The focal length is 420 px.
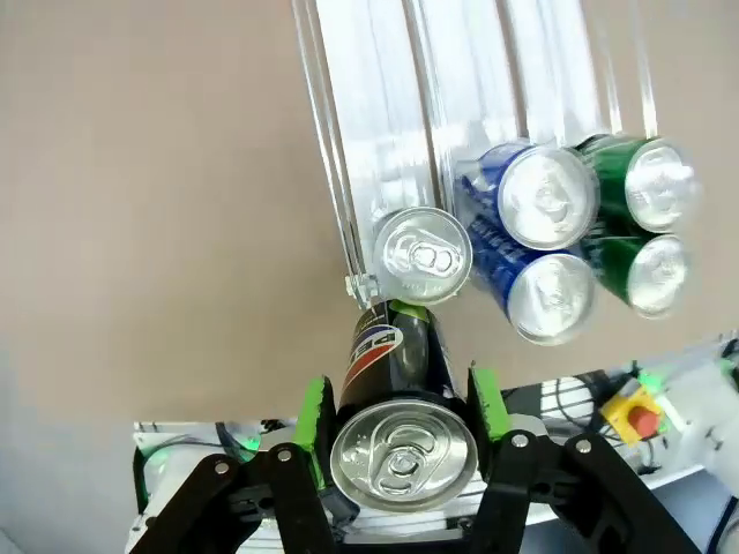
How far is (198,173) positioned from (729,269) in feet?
1.816

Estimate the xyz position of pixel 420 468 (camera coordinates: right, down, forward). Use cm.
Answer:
(1.4, 5.7, 13.0)

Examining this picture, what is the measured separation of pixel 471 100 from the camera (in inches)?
11.74

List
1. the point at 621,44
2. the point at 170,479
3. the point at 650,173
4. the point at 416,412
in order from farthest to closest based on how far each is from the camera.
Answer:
the point at 170,479
the point at 621,44
the point at 650,173
the point at 416,412

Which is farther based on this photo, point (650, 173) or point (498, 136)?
point (498, 136)

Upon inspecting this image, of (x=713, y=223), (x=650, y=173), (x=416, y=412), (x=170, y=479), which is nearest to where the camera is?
(x=416, y=412)

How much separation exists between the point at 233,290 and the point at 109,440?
1.570m

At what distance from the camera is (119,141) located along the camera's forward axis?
31.2 cm

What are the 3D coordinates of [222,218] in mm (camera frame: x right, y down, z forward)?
(-134, -67, 340)

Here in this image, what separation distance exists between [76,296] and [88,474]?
5.753 ft

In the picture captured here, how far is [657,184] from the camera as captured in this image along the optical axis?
18.7 cm

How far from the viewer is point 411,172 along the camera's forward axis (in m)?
0.320

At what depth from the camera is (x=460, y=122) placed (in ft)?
1.000

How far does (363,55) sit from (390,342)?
0.234 meters

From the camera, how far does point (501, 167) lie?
19.7 centimetres

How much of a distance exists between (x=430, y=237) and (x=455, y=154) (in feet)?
0.435

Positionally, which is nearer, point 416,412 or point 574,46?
point 416,412

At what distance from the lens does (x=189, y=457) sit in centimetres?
57.2

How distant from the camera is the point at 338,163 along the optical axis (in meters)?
0.323

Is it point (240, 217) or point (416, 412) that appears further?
point (240, 217)

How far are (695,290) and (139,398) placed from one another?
628 mm

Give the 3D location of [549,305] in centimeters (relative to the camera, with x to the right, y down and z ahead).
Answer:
(9.4, 0.5, 21.4)

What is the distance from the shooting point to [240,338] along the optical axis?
1.253 feet
